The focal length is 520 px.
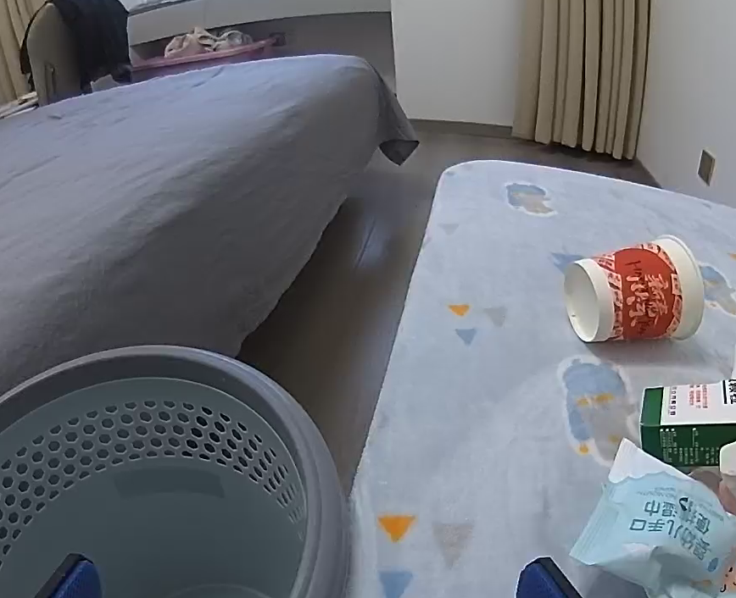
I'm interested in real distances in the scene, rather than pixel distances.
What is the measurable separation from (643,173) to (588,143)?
26.7cm

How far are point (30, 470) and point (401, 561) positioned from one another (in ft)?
0.860

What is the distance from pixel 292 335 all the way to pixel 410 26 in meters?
1.633

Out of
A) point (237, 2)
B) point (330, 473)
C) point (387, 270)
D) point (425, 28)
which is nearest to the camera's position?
point (330, 473)

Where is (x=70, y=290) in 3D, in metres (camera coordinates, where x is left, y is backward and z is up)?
(0.266, -0.420, 0.019)

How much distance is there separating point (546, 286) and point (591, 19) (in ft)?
6.288

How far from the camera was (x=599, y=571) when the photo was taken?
0.193 metres

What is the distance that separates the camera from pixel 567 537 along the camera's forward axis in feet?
0.687

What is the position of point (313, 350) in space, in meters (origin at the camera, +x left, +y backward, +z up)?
(0.114, -1.080, -0.107)

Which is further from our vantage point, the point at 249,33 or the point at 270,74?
the point at 249,33

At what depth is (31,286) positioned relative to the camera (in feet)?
1.307

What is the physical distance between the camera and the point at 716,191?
1256 mm

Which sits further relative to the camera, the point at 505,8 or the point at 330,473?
the point at 505,8

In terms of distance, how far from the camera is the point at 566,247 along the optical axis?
0.441 m

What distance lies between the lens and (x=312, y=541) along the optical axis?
0.618 feet

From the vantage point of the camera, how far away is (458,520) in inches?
8.65

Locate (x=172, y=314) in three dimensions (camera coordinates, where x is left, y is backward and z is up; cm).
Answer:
(21.7, -55.4, -1.2)

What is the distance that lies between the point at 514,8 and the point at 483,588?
88.71 inches

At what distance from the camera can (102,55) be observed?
1840 mm

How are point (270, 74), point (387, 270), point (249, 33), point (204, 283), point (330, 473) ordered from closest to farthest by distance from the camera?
point (330, 473)
point (204, 283)
point (270, 74)
point (387, 270)
point (249, 33)

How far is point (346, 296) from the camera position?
1.247 meters

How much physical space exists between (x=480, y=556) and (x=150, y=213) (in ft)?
1.605

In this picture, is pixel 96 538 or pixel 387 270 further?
pixel 387 270
